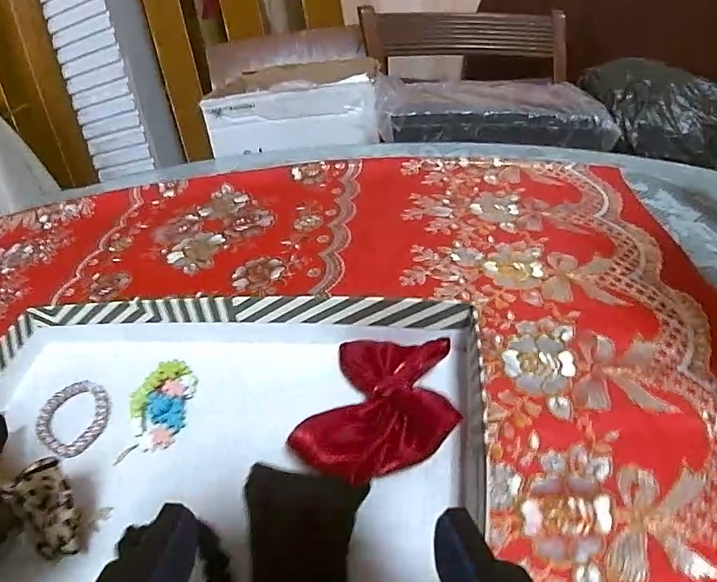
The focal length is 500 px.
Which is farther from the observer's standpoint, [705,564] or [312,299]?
[312,299]

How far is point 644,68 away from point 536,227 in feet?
1.712

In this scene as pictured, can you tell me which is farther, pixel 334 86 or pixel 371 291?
pixel 334 86

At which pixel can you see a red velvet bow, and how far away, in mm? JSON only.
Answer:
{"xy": [374, 417], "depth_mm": 234}

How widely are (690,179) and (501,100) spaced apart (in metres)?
0.288

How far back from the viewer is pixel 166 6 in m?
0.925

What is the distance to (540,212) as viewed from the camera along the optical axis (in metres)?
0.444

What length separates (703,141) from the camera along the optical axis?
0.624 meters

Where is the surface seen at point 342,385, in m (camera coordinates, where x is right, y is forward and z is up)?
(-0.009, 0.280, -0.054)

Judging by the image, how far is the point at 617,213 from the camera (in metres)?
0.438

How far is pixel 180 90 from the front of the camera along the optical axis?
105.0 centimetres

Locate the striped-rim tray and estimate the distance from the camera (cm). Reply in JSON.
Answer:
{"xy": [252, 309], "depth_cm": 30.3}

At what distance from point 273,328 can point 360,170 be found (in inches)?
11.45

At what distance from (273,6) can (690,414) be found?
112.1 cm

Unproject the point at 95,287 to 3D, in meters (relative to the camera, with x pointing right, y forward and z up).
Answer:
(-0.240, 0.414, 0.011)

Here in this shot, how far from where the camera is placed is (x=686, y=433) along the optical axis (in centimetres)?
23.0

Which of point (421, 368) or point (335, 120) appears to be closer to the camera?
point (421, 368)

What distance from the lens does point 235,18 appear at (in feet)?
3.105

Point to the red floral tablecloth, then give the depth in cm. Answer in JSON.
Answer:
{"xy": [576, 352], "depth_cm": 29.1}

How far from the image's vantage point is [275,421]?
0.859 ft
